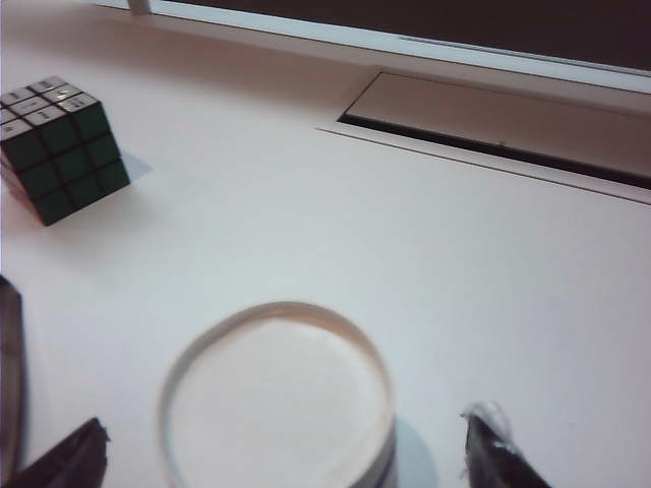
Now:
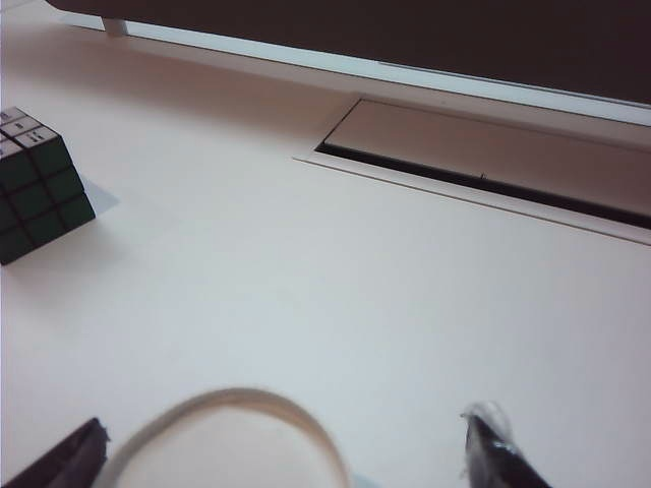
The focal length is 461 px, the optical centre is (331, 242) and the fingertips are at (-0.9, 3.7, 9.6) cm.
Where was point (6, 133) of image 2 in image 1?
[49, 99]
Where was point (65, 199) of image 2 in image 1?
[103, 164]
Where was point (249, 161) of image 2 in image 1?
[274, 131]
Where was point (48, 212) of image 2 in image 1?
[88, 175]
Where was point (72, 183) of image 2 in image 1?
[110, 148]
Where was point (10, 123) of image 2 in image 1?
[51, 90]
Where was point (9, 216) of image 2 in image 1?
[53, 176]
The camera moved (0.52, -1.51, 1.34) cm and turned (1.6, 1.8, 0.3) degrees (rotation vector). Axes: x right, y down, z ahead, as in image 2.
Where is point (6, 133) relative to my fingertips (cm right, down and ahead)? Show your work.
In image 1: (49, 99)
Lens distortion: small, but the parallax is too slight for a reliable depth
Estimated depth ≈ 25.6 cm
Right of the camera ≈ -17.9 cm
Down from the camera ≈ -6.0 cm
Offset = (right, down, depth) - fingertips = (-17.9, -6.0, 25.6) - (-0.9, 3.7, 9.6) = (-17.0, -9.7, 16.0) cm
Is that point where the fingertips would close? no
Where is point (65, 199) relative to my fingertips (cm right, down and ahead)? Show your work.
In image 1: (103, 164)
Lens distortion: small
With the camera's turn undone = (103, 164) rotated by (-1.6, -1.8, -0.3) degrees = (85, 177)
Shift in y = 177 - 199 = -22 px
Pixels from centre = 177 - 242 = -65 px
Depth = (focal length · move down - pixels from centre · move ahead) / shift = (461 · (-1.51) - (-65) · 1.34) / (-22) = (-696.11 - (-87.1)) / (-22) = -609.01 / (-22) = 27.7 cm
Right of the camera ≈ -15.8 cm
Down from the camera ≈ -2.5 cm
Offset = (right, down, depth) - fingertips = (-15.8, -2.5, 27.7) - (-0.9, 3.7, 9.6) = (-14.9, -6.2, 18.1) cm
Is that point where the fingertips would close? no
